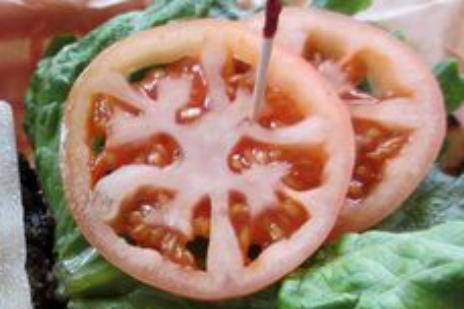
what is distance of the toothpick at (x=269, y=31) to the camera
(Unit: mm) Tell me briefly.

About 313mm from the camera.

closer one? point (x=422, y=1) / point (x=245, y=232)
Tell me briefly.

It's point (x=245, y=232).

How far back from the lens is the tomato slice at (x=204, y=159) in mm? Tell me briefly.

It's 335mm away.

